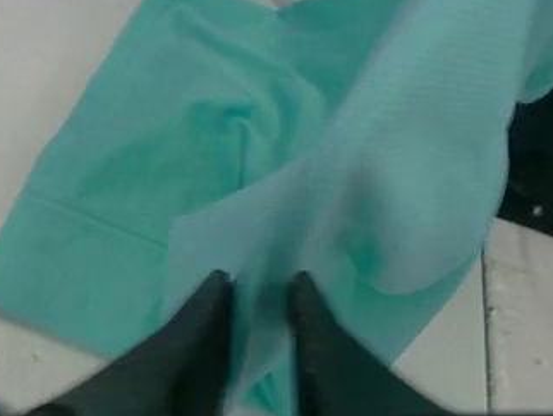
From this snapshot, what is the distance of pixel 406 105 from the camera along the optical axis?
14.2cm

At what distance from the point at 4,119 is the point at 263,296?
0.377m

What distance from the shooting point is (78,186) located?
451 mm

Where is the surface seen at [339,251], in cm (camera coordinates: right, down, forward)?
(1.4, 1.0, 15.4)

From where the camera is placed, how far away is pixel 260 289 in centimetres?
14.2

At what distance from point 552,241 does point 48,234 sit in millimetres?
419

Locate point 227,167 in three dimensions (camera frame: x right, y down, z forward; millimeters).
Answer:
(-36, -30, 493)

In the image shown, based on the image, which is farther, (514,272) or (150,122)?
(514,272)

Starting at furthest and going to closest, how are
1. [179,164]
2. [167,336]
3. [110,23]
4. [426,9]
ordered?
[110,23]
[179,164]
[426,9]
[167,336]

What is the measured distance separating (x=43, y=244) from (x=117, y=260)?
47mm

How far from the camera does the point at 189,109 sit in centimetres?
50.4

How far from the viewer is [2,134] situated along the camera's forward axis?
0.455m

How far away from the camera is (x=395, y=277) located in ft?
0.538

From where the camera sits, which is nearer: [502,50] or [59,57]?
[502,50]

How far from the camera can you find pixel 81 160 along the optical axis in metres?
0.462

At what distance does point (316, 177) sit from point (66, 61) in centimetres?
41.5

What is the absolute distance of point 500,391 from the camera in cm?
48.6

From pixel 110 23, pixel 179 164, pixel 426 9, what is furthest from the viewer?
pixel 110 23

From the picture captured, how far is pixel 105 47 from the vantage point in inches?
20.65

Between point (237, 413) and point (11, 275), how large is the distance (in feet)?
0.532

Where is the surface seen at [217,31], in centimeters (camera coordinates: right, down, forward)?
(-4.9, -14.5, 55.2)

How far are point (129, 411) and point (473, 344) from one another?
1.524 ft
